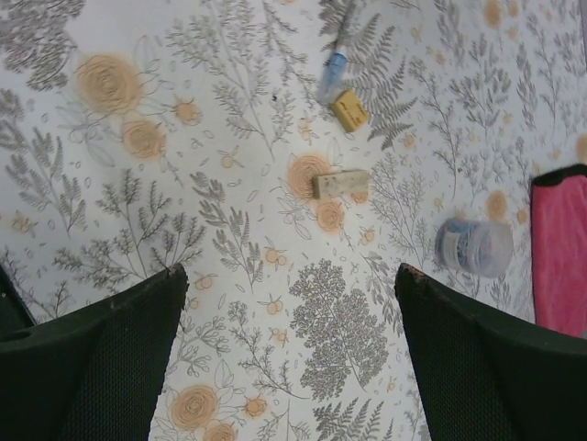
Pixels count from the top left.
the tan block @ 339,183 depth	32.6cm
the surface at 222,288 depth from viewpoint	30.1cm
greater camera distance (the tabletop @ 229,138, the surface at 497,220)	the surface at 497,220
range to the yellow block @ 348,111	32.2cm
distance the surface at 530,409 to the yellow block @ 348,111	29.1cm
